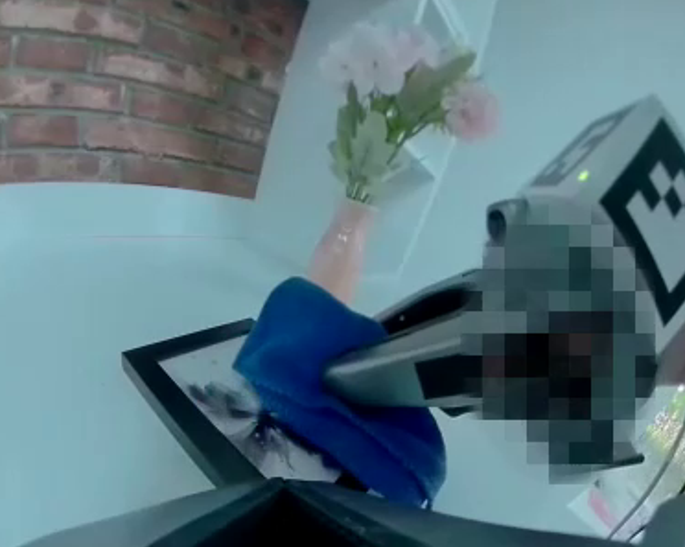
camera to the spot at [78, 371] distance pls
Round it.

4 inches

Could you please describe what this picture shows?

A robotic gripper holds a blue cloth over a black-framed picture on a pale surface, with a pink vase of flowers and a brick-patterned area in the background.

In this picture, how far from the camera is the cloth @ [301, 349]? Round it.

5 inches

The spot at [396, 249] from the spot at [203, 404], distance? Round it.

23 inches

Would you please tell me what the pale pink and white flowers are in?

The flowers are in a pink vase.

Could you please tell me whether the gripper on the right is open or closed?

It is closed on the item it is holding.

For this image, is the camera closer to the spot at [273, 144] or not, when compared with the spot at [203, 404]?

no

